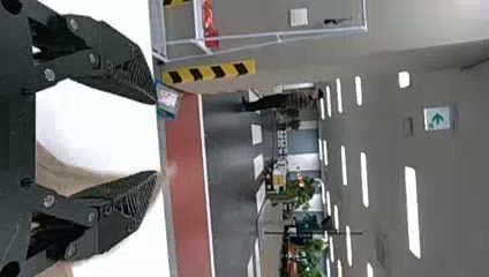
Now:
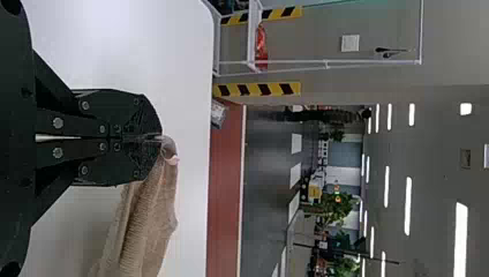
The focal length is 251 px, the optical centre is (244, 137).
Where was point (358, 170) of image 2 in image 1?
[316, 155]
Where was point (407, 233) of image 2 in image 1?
[367, 205]
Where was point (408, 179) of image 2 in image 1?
[362, 154]
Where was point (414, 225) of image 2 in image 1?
[372, 197]
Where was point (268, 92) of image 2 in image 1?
[222, 74]
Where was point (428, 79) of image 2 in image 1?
[374, 46]
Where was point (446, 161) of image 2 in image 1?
[393, 131]
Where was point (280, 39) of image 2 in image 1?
[229, 18]
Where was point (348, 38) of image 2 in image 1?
[297, 11]
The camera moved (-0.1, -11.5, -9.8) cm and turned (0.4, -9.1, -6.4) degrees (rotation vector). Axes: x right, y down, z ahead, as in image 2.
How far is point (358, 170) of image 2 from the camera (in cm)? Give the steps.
Match in image 1: (316, 155)
Lens distortion: small
With the camera's turn undone = (316, 155) rotated by (-0.4, 9.1, 6.4) degrees = (359, 169)
Parallax in x = 359 - 358 = 1 px, too small to triangulate
Depth ~ 1389.9 cm
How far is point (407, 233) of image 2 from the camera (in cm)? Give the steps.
Match in image 1: (367, 205)
Lens distortion: small
With the camera's turn undone = (367, 205) rotated by (-0.4, 9.1, 6.4) degrees = (412, 231)
Parallax in x = 412 - 407 = 5 px, too small to triangulate
Depth ~ 531.5 cm
